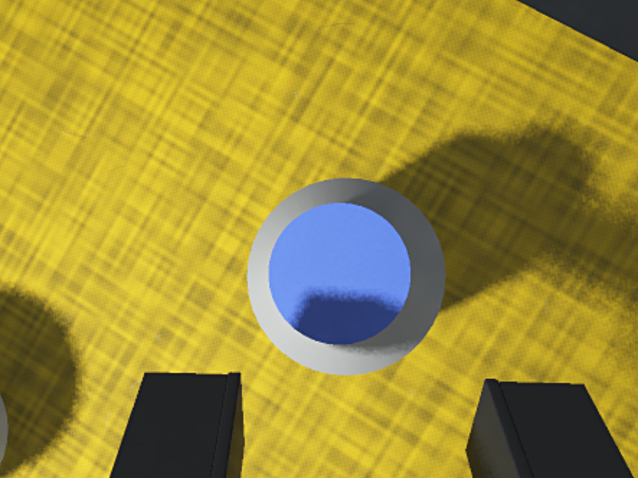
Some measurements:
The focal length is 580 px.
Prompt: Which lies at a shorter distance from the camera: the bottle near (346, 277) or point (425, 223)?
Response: bottle near (346, 277)

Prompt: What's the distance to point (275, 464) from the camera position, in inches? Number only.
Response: 8.9

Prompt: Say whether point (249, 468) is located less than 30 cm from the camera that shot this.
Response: Yes.

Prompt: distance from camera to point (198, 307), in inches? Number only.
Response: 9.2

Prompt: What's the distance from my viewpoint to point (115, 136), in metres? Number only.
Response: 0.242

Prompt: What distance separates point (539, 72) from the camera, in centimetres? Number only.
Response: 23.0

